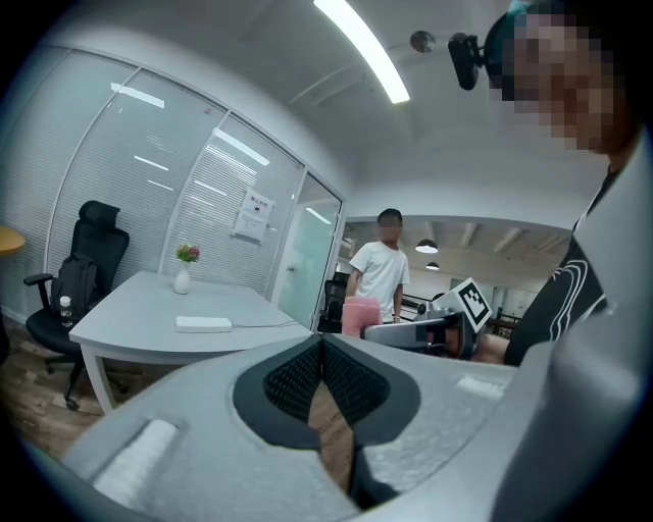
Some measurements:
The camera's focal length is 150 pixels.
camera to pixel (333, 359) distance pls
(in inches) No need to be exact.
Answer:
4 inches.
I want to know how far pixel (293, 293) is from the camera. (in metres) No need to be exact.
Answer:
2.09 metres.
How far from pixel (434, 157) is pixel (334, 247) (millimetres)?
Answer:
2287 millimetres.
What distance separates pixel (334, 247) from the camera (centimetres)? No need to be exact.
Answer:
258 centimetres.
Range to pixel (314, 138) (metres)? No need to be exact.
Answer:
2.02 metres.
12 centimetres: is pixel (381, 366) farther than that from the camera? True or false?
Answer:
False.
